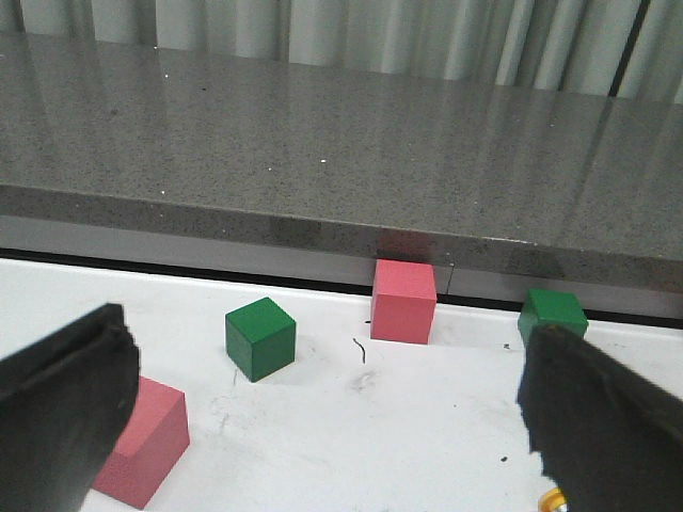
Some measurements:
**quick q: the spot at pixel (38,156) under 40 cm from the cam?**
No.

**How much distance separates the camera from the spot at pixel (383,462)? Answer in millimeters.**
Around 424 mm.

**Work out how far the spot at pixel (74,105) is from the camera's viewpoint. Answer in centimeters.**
Around 77.6 cm.

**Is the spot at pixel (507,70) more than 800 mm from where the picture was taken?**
Yes.

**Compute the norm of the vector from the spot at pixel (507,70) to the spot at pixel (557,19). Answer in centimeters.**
Around 12.7 cm.

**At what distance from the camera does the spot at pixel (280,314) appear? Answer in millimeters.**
Around 490 mm.

